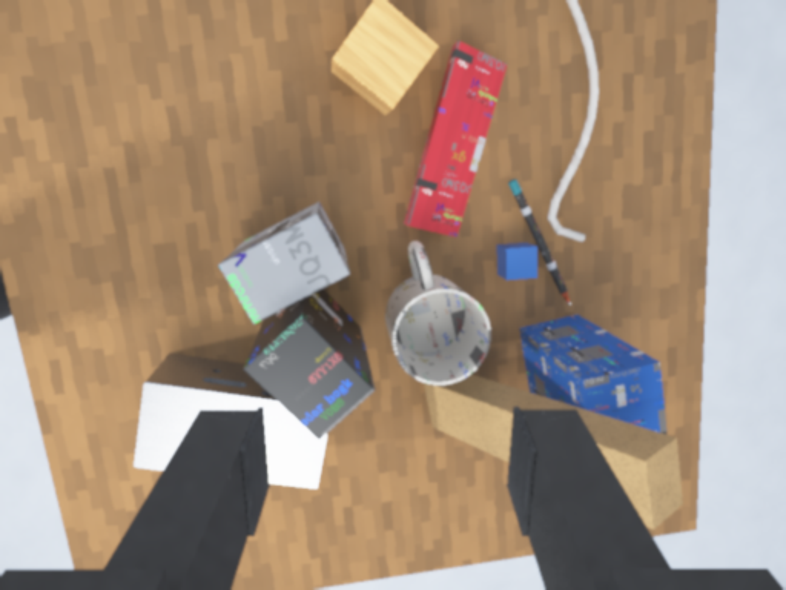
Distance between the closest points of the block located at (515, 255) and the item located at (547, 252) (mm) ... 7
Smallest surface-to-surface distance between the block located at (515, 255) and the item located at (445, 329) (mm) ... 35
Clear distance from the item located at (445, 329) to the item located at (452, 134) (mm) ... 14
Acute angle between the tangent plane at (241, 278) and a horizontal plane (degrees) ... 0
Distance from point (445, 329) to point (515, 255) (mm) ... 88
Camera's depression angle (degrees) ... 76
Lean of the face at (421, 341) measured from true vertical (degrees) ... 90
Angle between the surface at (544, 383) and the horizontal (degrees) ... 90
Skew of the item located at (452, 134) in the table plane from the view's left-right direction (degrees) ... 75
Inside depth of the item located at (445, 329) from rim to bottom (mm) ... 67
